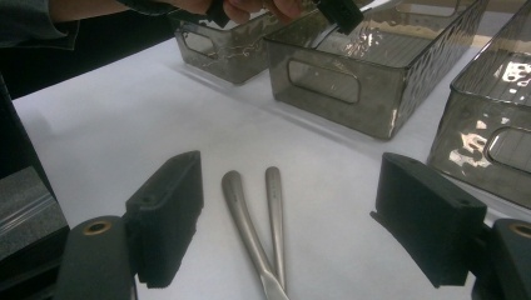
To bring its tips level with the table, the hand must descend 4 inches.
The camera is 7 inches above the table.
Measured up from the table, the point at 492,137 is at 2 inches.
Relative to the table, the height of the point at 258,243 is 0 inches.
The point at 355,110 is 1 inch above the table.
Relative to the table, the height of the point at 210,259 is 0 inches.
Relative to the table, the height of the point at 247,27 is 3 inches.
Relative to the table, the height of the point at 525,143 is 2 inches.
